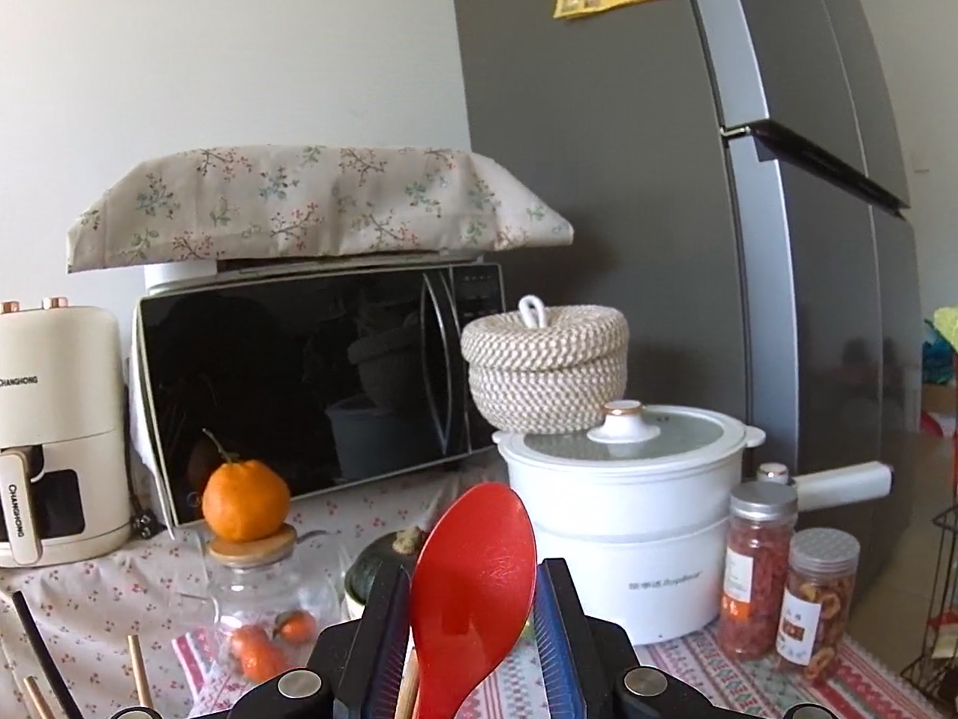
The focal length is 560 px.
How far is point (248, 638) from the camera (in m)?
0.46
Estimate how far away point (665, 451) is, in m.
0.45
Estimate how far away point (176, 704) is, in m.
0.56
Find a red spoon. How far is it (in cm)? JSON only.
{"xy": [476, 570], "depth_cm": 12.0}
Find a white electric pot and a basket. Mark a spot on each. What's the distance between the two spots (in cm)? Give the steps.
White electric pot: at (626, 498), depth ≈ 41.5 cm
Basket: at (547, 370), depth ≈ 49.5 cm
Gap across the image ≈ 11.8 cm
Depth gap = 49.5 - 41.5 = 8.0 cm
Straight-line distance = √(gap across the image² + depth gap²) = √(11.8² + 8.0²) = 14.3 cm
